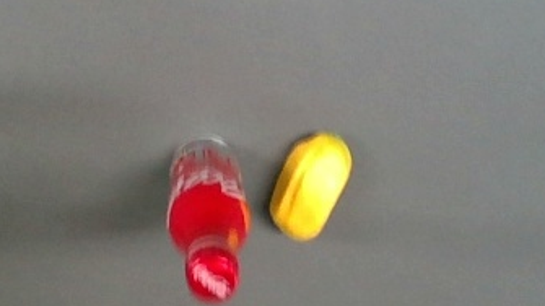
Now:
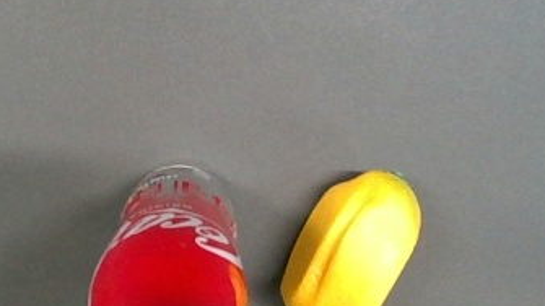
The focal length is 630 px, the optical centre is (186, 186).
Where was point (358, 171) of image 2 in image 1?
[313, 134]
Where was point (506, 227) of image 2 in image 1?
[410, 161]
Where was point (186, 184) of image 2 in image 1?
[209, 152]
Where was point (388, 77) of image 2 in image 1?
[330, 73]
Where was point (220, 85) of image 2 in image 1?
[225, 84]
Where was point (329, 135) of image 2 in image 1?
[295, 111]
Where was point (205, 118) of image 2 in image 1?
[217, 105]
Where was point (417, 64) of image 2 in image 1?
[348, 64]
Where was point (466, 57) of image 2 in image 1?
[378, 58]
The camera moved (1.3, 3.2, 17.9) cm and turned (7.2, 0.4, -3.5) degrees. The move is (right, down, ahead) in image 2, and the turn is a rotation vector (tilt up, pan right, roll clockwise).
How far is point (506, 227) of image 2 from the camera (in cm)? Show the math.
In image 1: (410, 161)
Lens distortion: small
Without the rotation = (410, 161) rotated by (-7.2, -0.4, 3.5) degrees = (405, 254)
Shift in x = 405 - 506 = -101 px
Pixels from centre = 405 - 186 = 219 px
Depth = (focal length · move right - pixels from centre · move ahead) / shift = (630 · 1.3 - 219 · 17.9) / (-101) = (819 - 3920.1) / (-101) = -3101.1 / (-101) = 30.7 cm
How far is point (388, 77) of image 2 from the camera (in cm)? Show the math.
In image 1: (330, 73)
Lens distortion: small
Without the rotation = (330, 73) rotated by (-7.2, -0.4, 3.5) degrees = (328, 162)
Shift in y = 162 - 77 = 85 px
Pixels from centre = 162 - 186 = -24 px
Depth = (focal length · move down - pixels from centre · move ahead) / shift = (630 · 3.2 - (-24) · 17.9) / 85 = (2016 - (-429.6)) / 85 = 2445.6 / 85 = 28.8 cm
